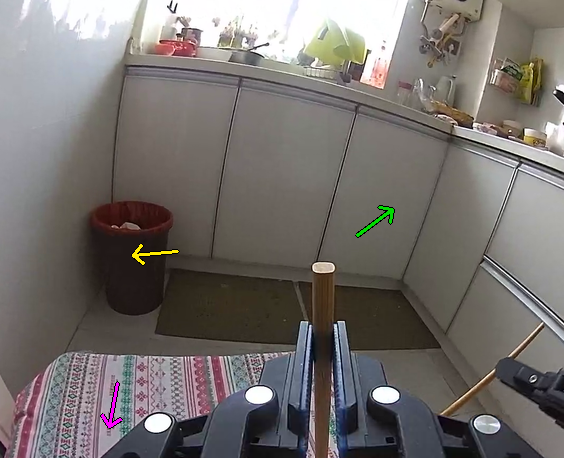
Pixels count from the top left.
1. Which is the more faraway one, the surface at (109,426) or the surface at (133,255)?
surface at (133,255)
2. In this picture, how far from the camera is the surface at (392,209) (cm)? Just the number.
122.0
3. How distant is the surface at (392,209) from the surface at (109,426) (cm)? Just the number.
116.0
